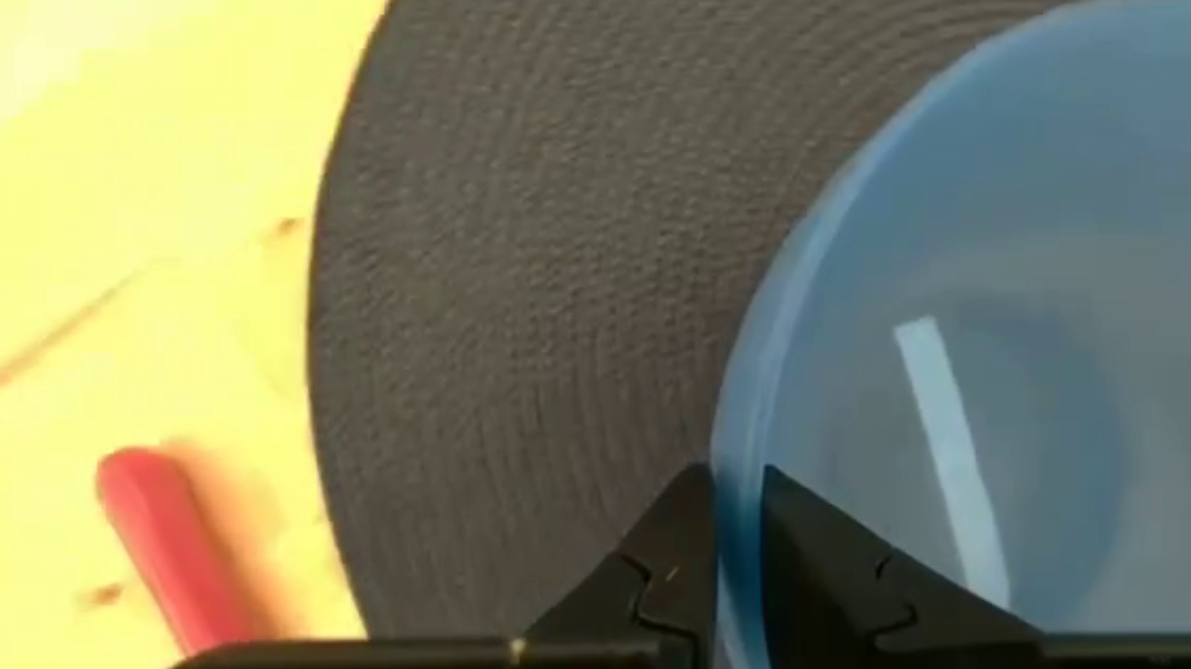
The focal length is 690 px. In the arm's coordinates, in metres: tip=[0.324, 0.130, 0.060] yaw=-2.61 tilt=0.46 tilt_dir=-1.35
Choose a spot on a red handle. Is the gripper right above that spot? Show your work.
Red handle: pixel (144, 490)
Spot straight below the gripper: (663, 465)
Error right in the image: about -0.120 m
Error up in the image: about -0.005 m
Image right, in the arm's axes = (cos(yaw), sin(yaw)) = (cos(-2.61), sin(-2.61)) = (-0.862, -0.507)
Image up, in the arm's axes = (-sin(yaw), cos(yaw)) = (0.507, -0.862)
Move = error right * image right + error up * image up = -0.120 * (-0.862, -0.507) + (-0.005) * (0.507, -0.862) = (0.101, 0.065) m
New position = tip + move = (0.324, 0.130) + (0.101, 0.065) = (0.425, 0.195) m
Length of the move = sqrt(0.101^2 + 0.065^2) = 0.120 m
Lined up (within 0.02 m)? 0.120 >= 0.02, so no
